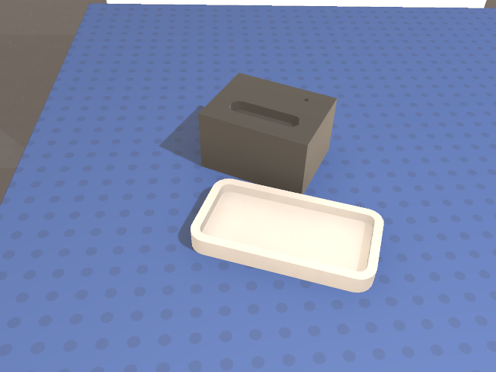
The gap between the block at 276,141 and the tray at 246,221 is 1 centimetre.
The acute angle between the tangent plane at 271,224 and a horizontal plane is 0 degrees.
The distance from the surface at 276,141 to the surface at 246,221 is 7 centimetres.
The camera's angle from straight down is 48 degrees.
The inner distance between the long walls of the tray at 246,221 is 6 centimetres.
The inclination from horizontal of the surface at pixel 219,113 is 0 degrees.
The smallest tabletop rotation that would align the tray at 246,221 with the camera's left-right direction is 17 degrees.
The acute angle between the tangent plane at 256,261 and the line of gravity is 0 degrees.
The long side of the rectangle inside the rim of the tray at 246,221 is 12 centimetres.
